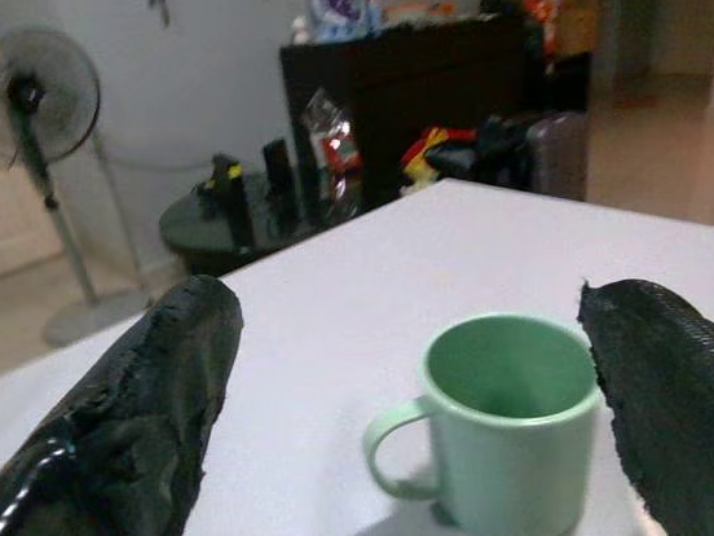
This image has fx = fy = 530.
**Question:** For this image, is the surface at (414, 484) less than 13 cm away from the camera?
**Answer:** no

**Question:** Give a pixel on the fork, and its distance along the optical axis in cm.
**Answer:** I'd need a view that shows the fork, and this one doesn't.

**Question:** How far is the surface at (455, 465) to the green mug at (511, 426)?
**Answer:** Somewhere around 4.0 cm.

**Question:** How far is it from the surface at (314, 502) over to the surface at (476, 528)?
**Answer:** Straight line: 8.5 cm.

